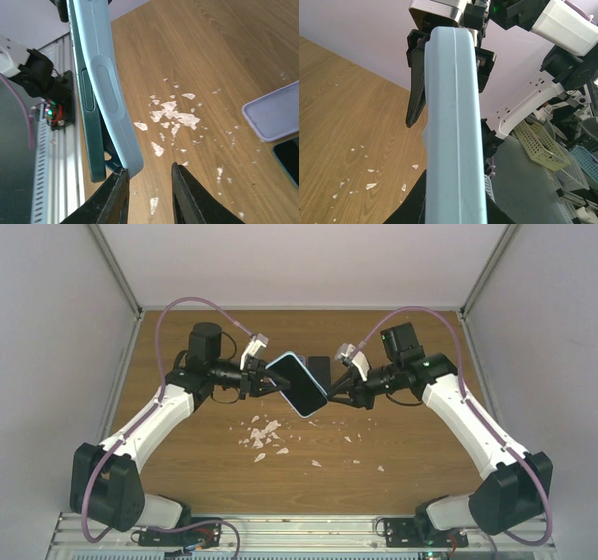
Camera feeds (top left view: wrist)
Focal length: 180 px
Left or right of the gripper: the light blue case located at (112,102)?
left

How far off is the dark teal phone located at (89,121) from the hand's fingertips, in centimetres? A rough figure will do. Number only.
4

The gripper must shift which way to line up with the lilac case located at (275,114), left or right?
right

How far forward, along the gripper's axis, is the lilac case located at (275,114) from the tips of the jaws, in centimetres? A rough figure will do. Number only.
20

